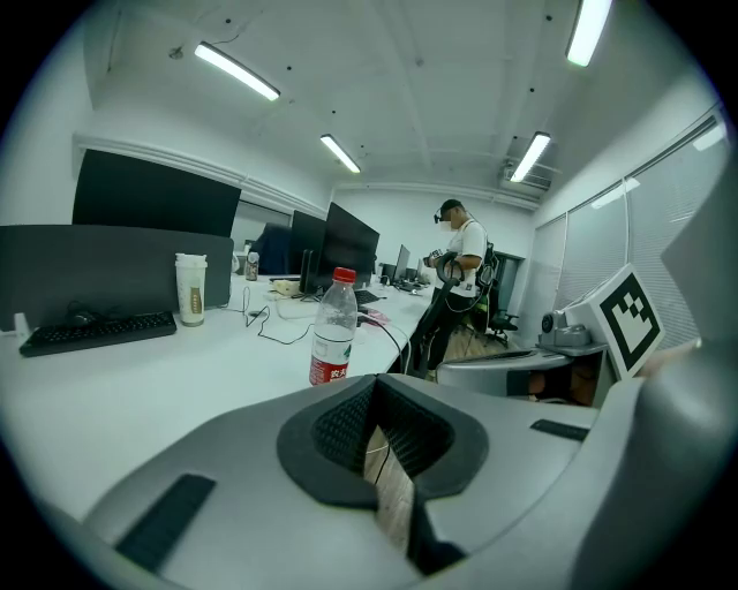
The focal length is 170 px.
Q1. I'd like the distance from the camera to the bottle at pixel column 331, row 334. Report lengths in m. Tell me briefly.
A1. Roughly 0.24m from the viewpoint.

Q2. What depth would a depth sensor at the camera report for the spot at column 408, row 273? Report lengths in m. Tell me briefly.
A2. 3.05m, roughly.

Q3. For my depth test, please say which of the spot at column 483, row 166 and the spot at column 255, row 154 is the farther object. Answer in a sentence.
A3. The spot at column 483, row 166 sits farther back.

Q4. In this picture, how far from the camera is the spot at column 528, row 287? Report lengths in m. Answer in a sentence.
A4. The camera is 2.65m from the spot at column 528, row 287.

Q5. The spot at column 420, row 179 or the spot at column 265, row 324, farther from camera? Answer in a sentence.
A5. The spot at column 420, row 179 is more distant.

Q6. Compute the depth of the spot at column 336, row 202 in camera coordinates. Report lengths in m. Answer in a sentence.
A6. Its depth is about 4.08m.

